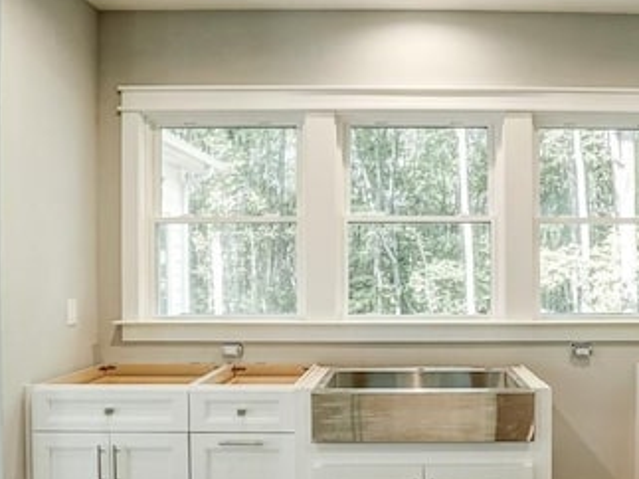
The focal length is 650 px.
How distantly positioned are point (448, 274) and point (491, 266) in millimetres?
230

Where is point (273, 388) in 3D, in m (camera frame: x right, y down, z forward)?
(-0.18, 0.62, 2.67)

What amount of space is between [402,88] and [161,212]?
141 centimetres

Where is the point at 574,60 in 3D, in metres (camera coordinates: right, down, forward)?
(1.29, -0.90, 3.25)

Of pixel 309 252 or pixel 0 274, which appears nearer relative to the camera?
pixel 0 274

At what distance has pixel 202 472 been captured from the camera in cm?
266

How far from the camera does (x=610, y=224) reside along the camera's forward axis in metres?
3.27

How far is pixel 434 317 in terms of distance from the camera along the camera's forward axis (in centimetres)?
329

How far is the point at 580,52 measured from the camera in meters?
3.25

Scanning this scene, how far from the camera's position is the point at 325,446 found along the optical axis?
2.54m

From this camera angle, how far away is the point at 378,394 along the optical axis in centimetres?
248

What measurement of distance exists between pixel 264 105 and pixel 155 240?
90 centimetres

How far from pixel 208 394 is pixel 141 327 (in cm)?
83

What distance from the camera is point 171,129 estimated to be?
3.59 m

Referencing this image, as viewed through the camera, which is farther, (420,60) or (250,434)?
(420,60)

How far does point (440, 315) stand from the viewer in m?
3.30

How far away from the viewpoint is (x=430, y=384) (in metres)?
3.11

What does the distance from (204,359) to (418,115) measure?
1.64 metres

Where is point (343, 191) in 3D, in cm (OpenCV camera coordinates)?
(13, -24, 340)

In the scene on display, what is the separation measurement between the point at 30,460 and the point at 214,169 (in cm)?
163

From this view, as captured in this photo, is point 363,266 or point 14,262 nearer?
point 14,262
